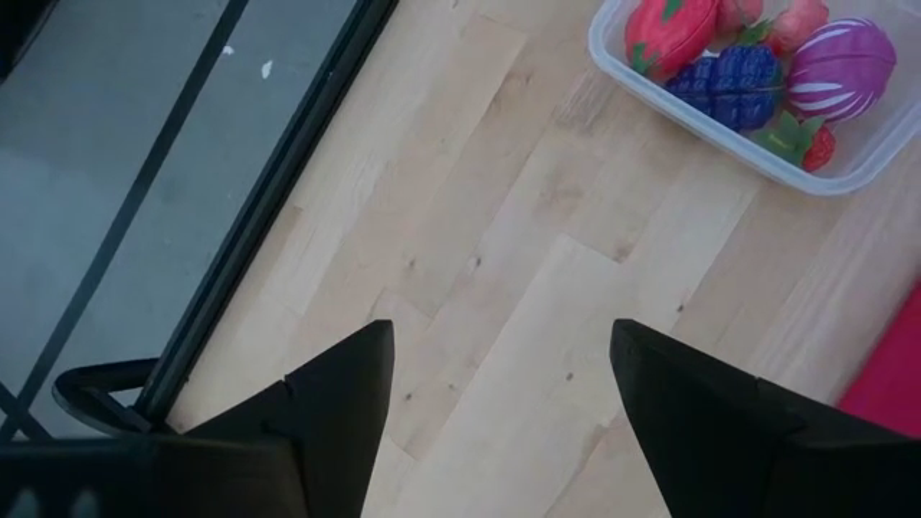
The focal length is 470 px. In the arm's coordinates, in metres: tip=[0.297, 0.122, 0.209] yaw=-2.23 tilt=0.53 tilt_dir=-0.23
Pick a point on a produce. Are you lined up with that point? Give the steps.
Produce: pixel (842, 66)
Where the gripper would land: (555, 331)
Gap right in the picture ≈ 0.158 m
Gap up in the picture ≈ 0.142 m
Picture right, in the arm's axes = (cos(yaw), sin(yaw)) = (cos(-2.23), sin(-2.23)) = (-0.612, -0.790)
Picture up, in the arm's axes = (-sin(yaw), cos(yaw)) = (0.790, -0.612)
Move = gap right × picture right + gap up × picture up = 0.158 × (-0.612, -0.790) + 0.142 × (0.790, -0.612) = (0.015, -0.212) m
Target = tip + move = (0.297, 0.122) + (0.015, -0.212) = (0.312, -0.090) m
Length of the move = √(0.015² + (-0.212)²) = 0.213 m
Lined up (within 0.02 m)? 0.213 ≥ 0.02, so no
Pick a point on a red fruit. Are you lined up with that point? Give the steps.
Red fruit: pixel (669, 30)
Where the gripper would land: (555, 331)
Gap right in the picture ≈ 0.074 m
Gap up in the picture ≈ 0.176 m
Picture right, in the arm's axes = (cos(yaw), sin(yaw)) = (cos(-2.23), sin(-2.23)) = (-0.612, -0.790)
Picture up, in the arm's axes = (-sin(yaw), cos(yaw)) = (0.790, -0.612)
Move = gap right × picture right + gap up × picture up = 0.074 × (-0.612, -0.790) + 0.176 × (0.790, -0.612) = (0.094, -0.166) m
Target = tip + move = (0.297, 0.122) + (0.094, -0.166) = (0.391, -0.044) m
Length of the move = √(0.094² + (-0.166)²) = 0.191 m
Lined up (within 0.02 m)? 0.191 ≥ 0.02, so no
